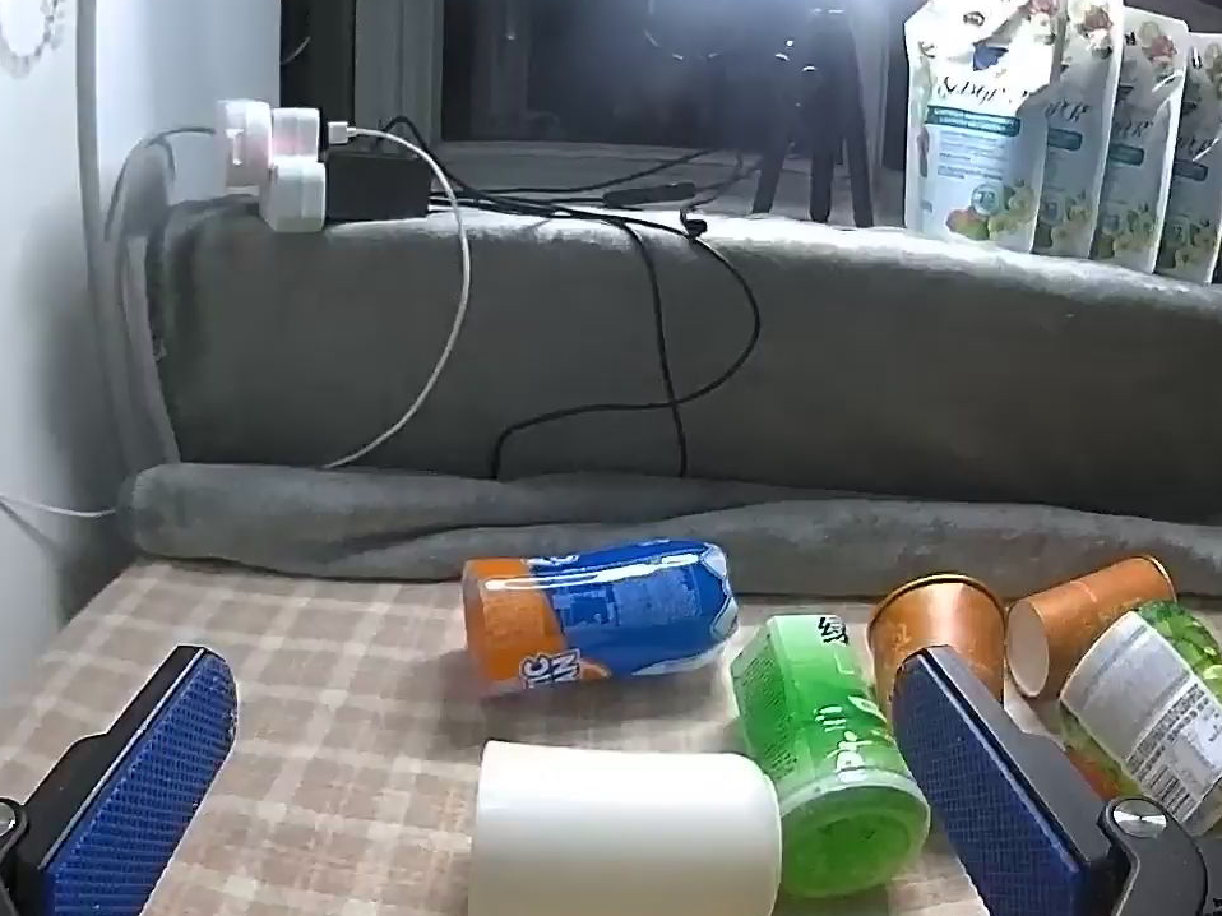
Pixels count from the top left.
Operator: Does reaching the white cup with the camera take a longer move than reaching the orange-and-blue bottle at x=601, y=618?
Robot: no
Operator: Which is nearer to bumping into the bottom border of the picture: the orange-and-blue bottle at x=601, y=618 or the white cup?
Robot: the white cup
